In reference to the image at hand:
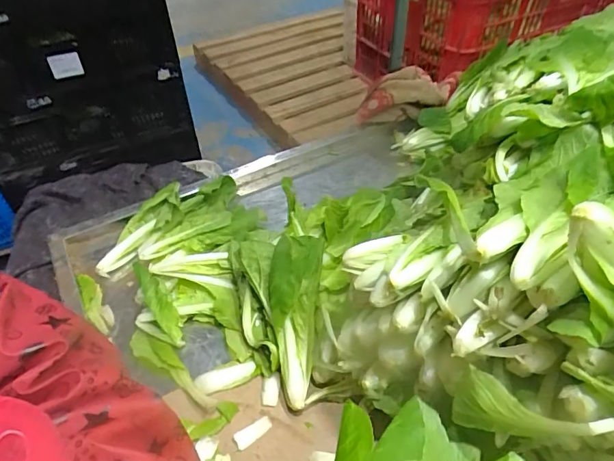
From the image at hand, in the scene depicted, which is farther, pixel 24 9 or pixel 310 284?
pixel 24 9

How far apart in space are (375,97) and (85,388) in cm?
60.0

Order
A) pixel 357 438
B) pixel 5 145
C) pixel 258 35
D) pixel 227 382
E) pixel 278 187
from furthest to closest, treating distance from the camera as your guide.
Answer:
pixel 258 35 > pixel 5 145 > pixel 278 187 > pixel 227 382 > pixel 357 438

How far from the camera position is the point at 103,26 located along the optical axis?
110.3cm

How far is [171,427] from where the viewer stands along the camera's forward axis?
317 mm

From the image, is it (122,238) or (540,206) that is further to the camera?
(122,238)

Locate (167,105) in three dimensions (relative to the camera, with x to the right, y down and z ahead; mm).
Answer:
(-394, -352, 1296)

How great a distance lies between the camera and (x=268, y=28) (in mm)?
2265

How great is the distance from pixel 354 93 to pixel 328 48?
346mm

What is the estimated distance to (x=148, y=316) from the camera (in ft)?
1.674

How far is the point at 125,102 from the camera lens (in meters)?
1.241

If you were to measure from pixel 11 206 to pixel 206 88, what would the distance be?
105.7 cm

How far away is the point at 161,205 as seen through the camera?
59.9cm

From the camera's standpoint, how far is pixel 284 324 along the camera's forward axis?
0.461 meters

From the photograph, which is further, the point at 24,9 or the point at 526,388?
the point at 24,9

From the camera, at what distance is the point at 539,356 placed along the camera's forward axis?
286 millimetres

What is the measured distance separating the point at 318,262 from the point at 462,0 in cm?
61.0

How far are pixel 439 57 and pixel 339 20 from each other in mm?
1240

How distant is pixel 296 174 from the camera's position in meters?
0.688

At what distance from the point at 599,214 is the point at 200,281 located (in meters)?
0.401

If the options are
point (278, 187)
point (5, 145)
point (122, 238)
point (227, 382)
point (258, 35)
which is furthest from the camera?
point (258, 35)

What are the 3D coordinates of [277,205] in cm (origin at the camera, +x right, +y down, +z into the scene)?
(-4.1, -3.5, 64.8)

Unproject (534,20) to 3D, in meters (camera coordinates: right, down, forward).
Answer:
(0.464, -0.429, 0.939)
